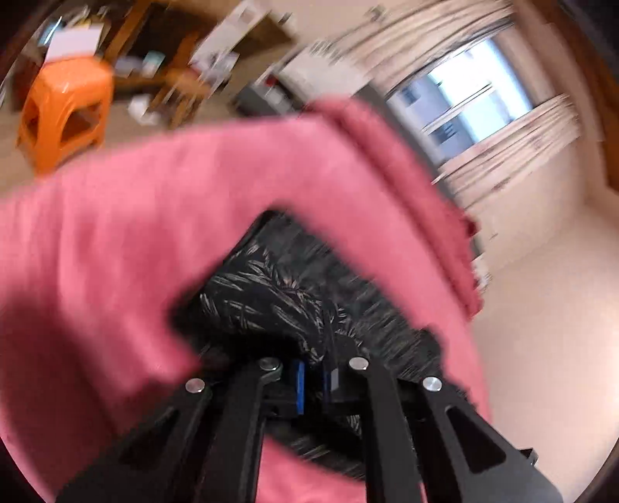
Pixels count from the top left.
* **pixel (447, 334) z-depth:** 55.4 cm
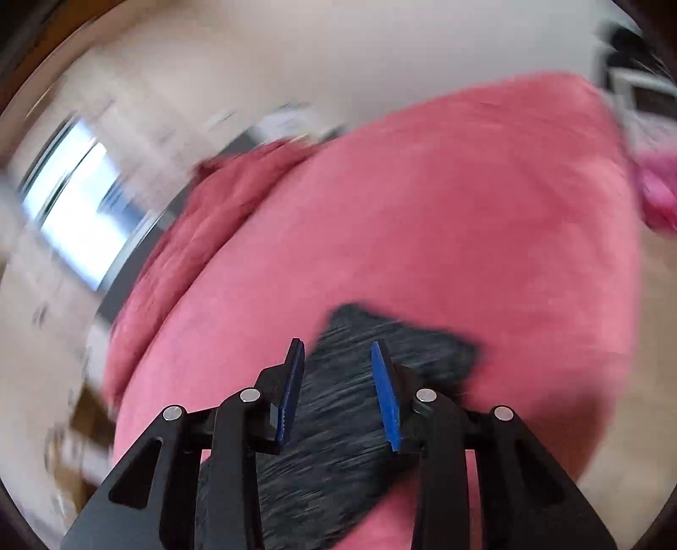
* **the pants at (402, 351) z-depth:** 18.6 cm
